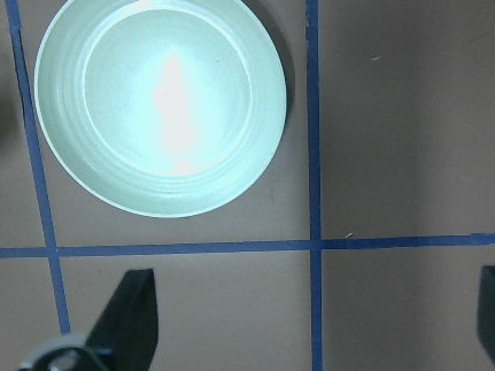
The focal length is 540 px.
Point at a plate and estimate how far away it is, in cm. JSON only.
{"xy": [160, 90], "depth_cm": 43.6}
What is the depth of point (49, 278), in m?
0.494
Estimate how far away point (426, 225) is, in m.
0.471
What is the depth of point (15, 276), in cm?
49.4
